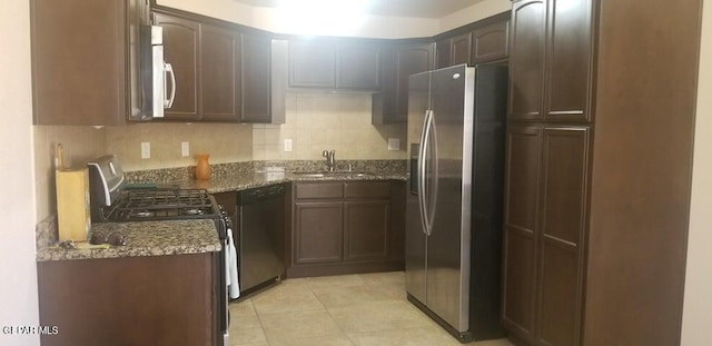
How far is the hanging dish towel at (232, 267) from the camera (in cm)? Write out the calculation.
Opposite edges: (228, 228), (234, 299)
True size ~ 33.2 cm
Apparent size = sqrt((234 - 228)**2 + (299 - 228)**2) = 71 px
Focal length ~ 560 px
Distance from the camera = focal length * true size / apparent size = 560 * 33.2 / 71 = 261.9 cm
